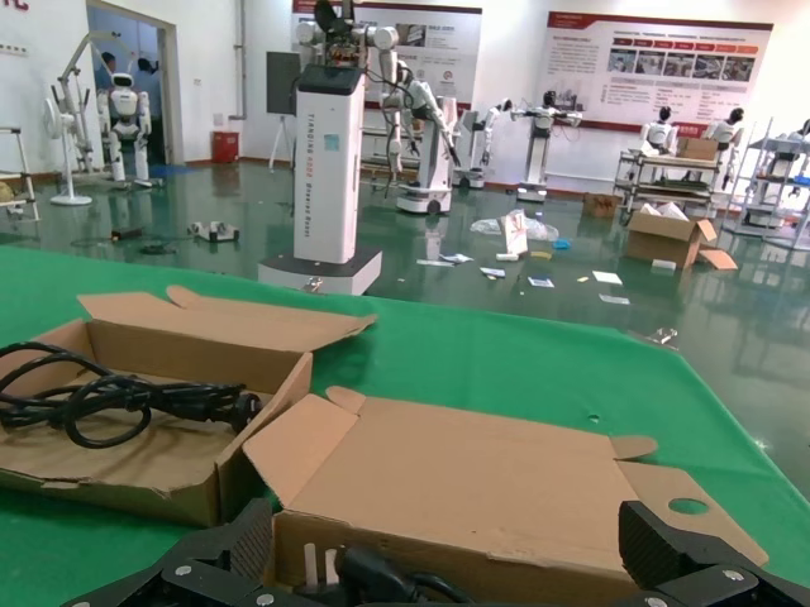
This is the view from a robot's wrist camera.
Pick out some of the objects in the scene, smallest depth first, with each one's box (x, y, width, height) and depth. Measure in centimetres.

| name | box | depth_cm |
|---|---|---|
| brown cardboard box | [244, 388, 523, 219] | 32.4 |
| brown cardboard box | [0, 287, 375, 239] | 38.1 |
| black power cable | [0, 341, 262, 108] | 41.4 |
| white robot | [258, 0, 182, 295] | 263.5 |
| metal cart | [0, 126, 39, 95] | 410.2 |
| brown cardboard box | [626, 212, 90, 56] | 435.1 |
| clear plastic bag | [471, 210, 88, 32] | 499.7 |
| white robot | [97, 73, 56, 114] | 516.7 |
| white robot | [375, 28, 84, 187] | 555.6 |
| white robot | [702, 107, 42, 83] | 565.5 |
| metal cart | [723, 119, 87, 131] | 565.6 |
| brown cardboard box | [677, 138, 41, 23] | 579.3 |
| white robot | [640, 106, 38, 48] | 587.7 |
| metal cart | [614, 150, 106, 68] | 599.1 |
| brown cardboard box | [582, 193, 41, 26] | 624.5 |
| white robot | [511, 91, 71, 111] | 664.5 |
| white robot | [453, 99, 60, 91] | 670.7 |
| red box | [213, 132, 26, 31] | 678.0 |

